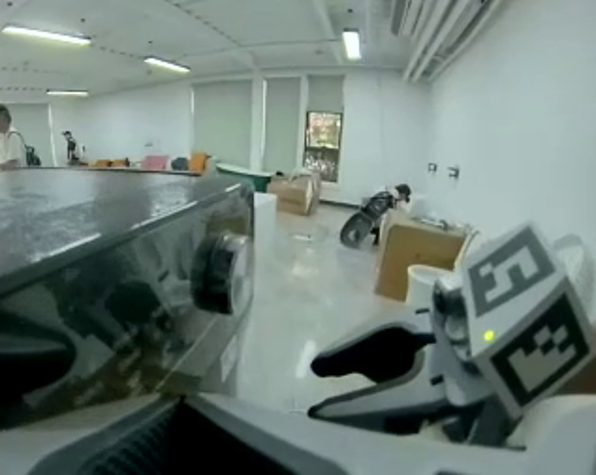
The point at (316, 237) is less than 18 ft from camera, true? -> Yes
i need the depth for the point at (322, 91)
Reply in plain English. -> 17.2 ft.
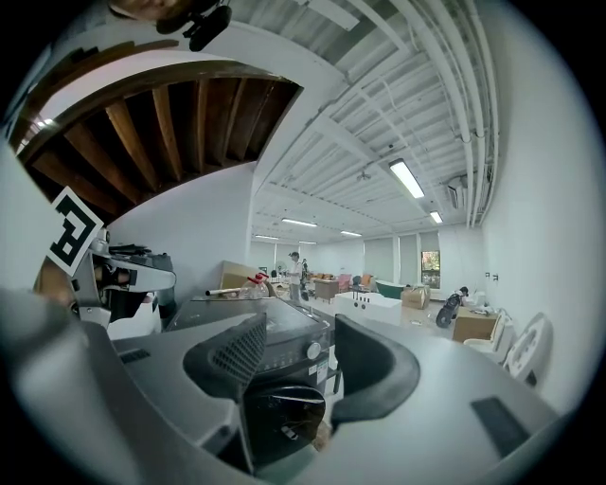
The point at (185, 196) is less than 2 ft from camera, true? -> No
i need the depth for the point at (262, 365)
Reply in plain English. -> 1.1 ft.
